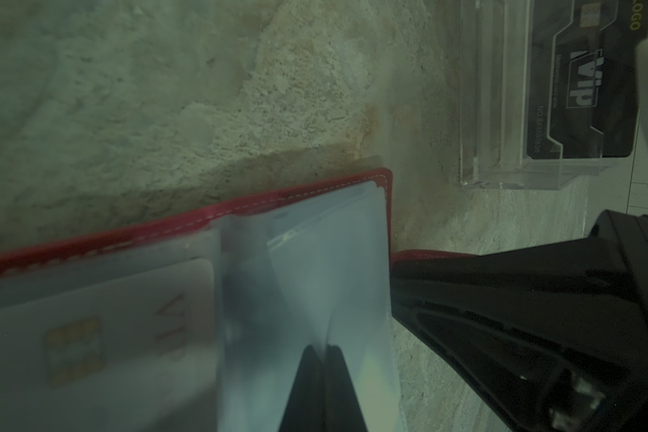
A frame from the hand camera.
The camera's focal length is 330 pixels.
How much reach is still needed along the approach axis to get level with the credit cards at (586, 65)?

12.5 cm

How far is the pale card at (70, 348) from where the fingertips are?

6.0 cm

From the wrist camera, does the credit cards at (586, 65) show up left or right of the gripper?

Right

